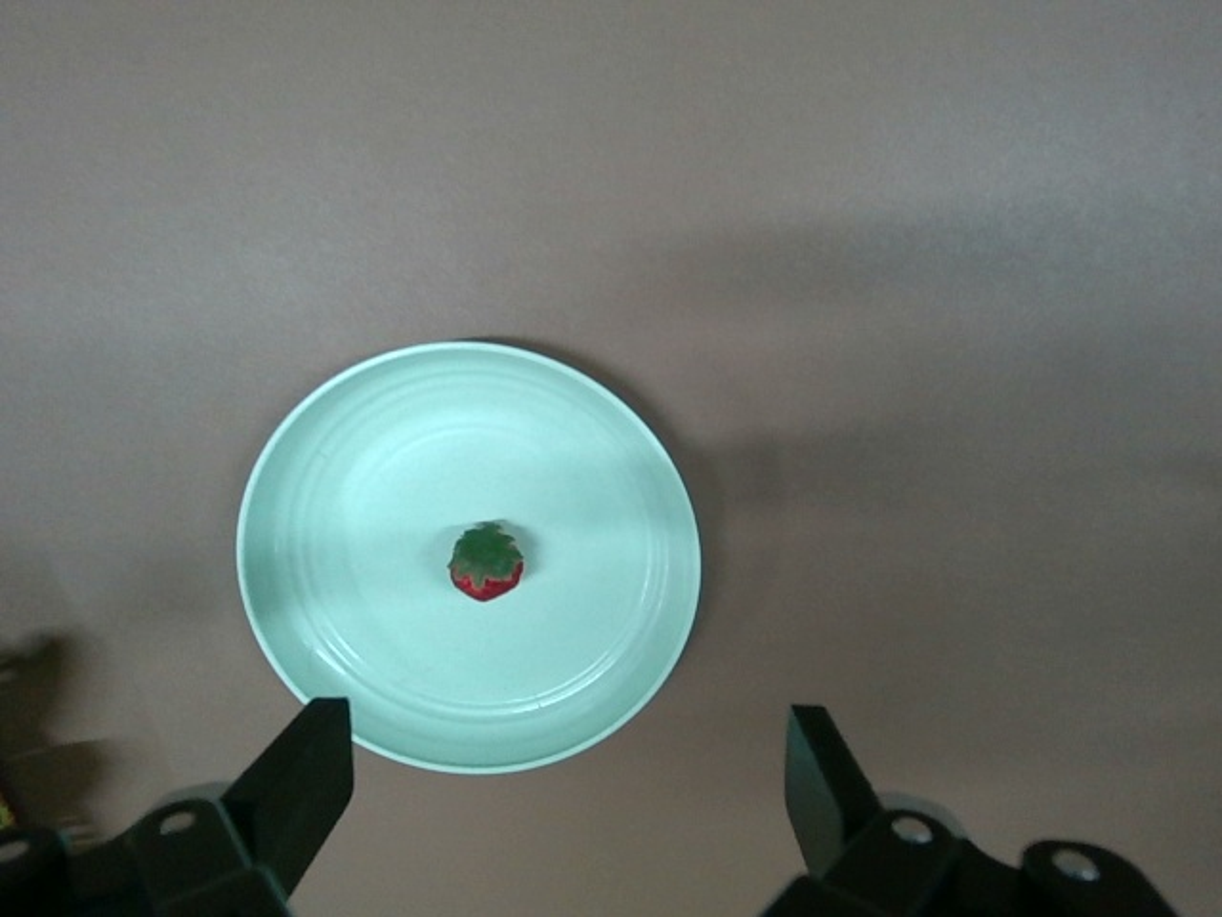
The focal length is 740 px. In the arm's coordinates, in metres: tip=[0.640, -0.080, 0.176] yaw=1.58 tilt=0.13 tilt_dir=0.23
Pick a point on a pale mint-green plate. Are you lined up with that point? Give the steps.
Pale mint-green plate: pixel (430, 440)
Going straight down, the gripper lands at: (583, 523)
Gap right in the picture ≈ -0.066 m
Gap up in the picture ≈ 0.040 m
Picture right, in the arm's axes = (cos(yaw), sin(yaw)) = (cos(1.58), sin(1.58)) = (-0.009, 1.000)
Picture up, in the arm's axes = (-sin(yaw), cos(yaw)) = (-1.000, -0.009)
Move = gap right × picture right + gap up × picture up = -0.066 × (-0.009, 1.000) + 0.040 × (-1.000, -0.009) = (-0.039, -0.066) m
Goal = tip + move = (0.640, -0.080) + (-0.039, -0.066) = (0.601, -0.146) m
Distance to move = √((-0.039)² + (-0.066)²) = 0.077 m
Lined up (within 0.02 m)? 0.077 ≥ 0.02, so no
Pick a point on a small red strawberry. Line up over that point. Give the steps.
Small red strawberry: pixel (485, 564)
Going straight down, the gripper lands at: (583, 523)
Gap right in the picture ≈ -0.041 m
Gap up in the picture ≈ -0.010 m
Picture right, in the arm's axes = (cos(yaw), sin(yaw)) = (cos(1.58), sin(1.58)) = (-0.009, 1.000)
Picture up, in the arm's axes = (-sin(yaw), cos(yaw)) = (-1.000, -0.009)
Move = gap right × picture right + gap up × picture up = -0.041 × (-0.009, 1.000) + (-0.010) × (-1.000, -0.009) = (0.010, -0.041) m
Goal = tip + move = (0.640, -0.080) + (0.010, -0.041) = (0.650, -0.121) m
Distance to move = √(0.010² + (-0.041)²) = 0.042 m
Already lined up (within 0.02 m)? 0.042 ≥ 0.02, so no
